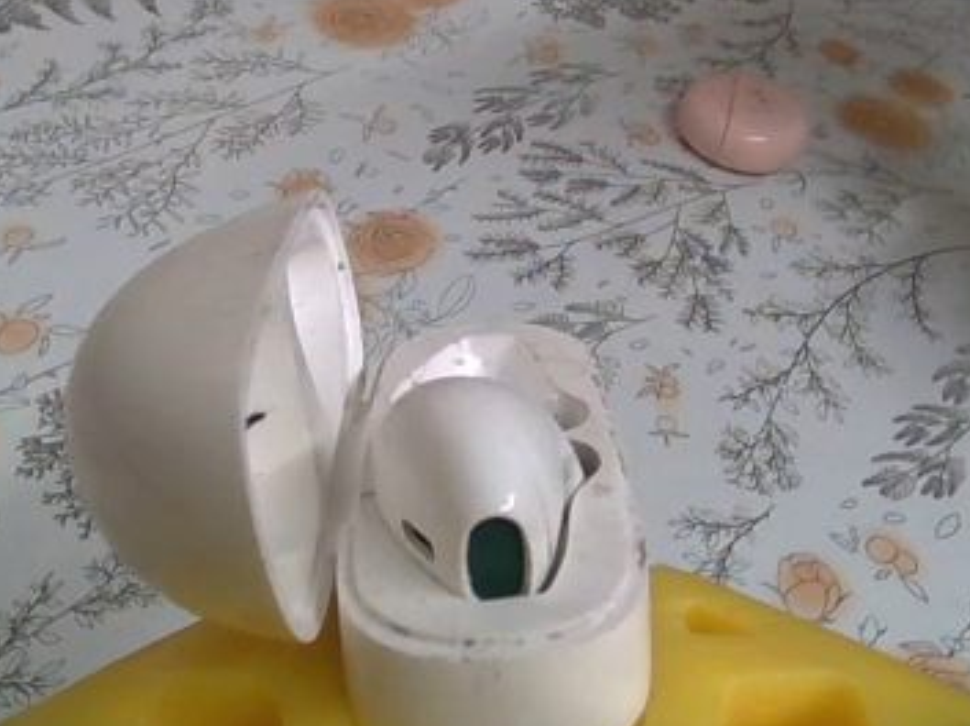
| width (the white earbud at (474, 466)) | 1.4 cm. |
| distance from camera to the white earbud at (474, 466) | 6.7 cm. |
